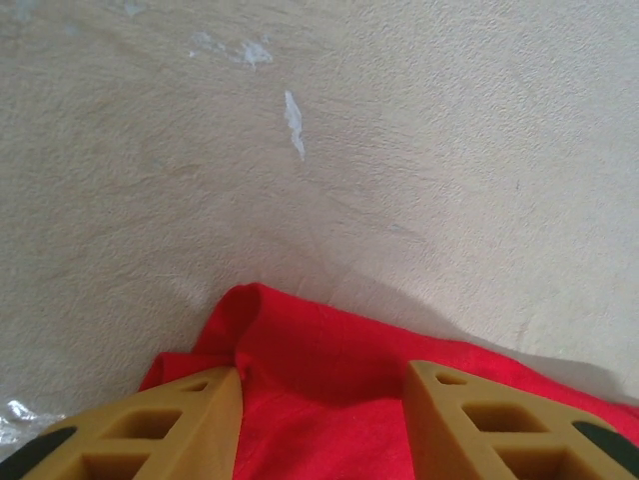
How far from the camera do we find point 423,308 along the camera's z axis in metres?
0.12

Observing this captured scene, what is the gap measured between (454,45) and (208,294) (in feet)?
0.29

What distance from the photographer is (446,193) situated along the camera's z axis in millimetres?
112

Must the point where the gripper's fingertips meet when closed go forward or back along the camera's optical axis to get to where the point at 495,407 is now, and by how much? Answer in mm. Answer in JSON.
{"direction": "back", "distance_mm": 23}

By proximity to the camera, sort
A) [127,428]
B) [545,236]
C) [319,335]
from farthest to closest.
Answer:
[545,236] > [319,335] > [127,428]

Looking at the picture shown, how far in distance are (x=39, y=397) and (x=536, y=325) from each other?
15.3 cm

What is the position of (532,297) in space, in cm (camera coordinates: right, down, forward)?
(7.8, 2.1, 13.8)

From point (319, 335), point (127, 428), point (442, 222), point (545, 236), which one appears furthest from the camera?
point (545, 236)

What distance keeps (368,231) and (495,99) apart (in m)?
0.05

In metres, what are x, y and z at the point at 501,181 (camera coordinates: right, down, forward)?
(0.057, -0.017, 0.119)

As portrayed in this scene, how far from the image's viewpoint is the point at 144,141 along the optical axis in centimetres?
7.7

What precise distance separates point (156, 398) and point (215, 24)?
0.07 m

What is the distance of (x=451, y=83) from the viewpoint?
104 mm

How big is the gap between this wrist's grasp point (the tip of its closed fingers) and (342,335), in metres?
0.01

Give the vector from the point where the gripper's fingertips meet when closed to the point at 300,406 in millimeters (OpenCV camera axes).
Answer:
(-5, 9, 5)

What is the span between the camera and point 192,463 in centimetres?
6.2

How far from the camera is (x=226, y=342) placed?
0.285 ft

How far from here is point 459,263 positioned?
0.12 metres

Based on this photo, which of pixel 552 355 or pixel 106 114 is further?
pixel 552 355

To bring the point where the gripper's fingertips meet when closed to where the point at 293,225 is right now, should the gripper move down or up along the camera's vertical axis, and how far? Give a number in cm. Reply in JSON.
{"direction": "up", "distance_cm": 3.7}

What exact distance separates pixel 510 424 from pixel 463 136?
0.07 m

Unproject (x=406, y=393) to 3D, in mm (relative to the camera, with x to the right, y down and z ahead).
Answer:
(21, 36, 91)

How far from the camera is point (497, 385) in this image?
7.6 cm

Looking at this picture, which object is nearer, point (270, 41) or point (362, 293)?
point (270, 41)

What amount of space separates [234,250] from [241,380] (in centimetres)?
3.0

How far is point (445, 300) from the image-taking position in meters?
0.12

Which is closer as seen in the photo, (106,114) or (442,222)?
(106,114)
